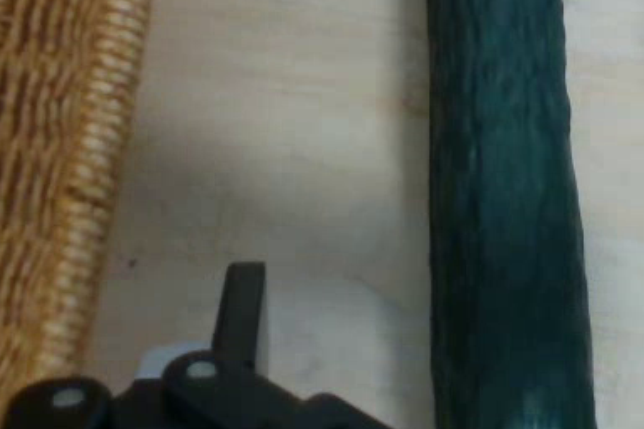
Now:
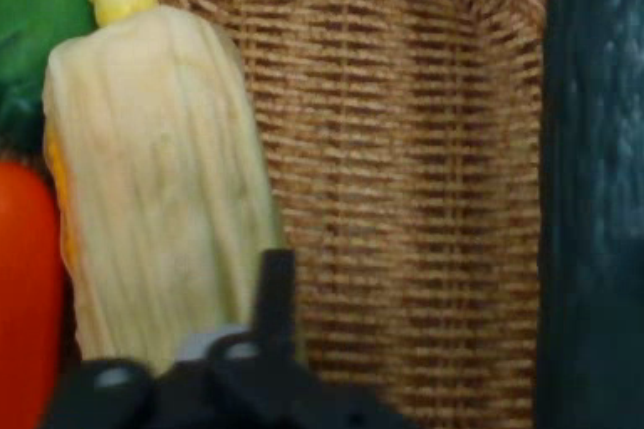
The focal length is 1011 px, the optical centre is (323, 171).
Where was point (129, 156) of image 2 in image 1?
out of view
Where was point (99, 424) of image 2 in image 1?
on the gripper
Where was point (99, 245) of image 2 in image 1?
out of view
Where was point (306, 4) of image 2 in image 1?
out of view
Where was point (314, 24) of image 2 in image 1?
out of view
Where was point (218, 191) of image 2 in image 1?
out of view
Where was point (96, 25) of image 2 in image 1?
out of view
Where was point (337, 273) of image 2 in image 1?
out of view
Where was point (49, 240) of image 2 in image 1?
out of view
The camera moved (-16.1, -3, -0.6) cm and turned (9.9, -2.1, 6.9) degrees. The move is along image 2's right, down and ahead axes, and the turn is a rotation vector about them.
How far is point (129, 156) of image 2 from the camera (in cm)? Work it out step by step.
Match in image 1: out of view, so can't triangulate
Depth: about 23.2 cm
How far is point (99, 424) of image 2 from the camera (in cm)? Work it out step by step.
Match in image 1: it moves with the camera, so can't triangulate
Depth: about 12.2 cm
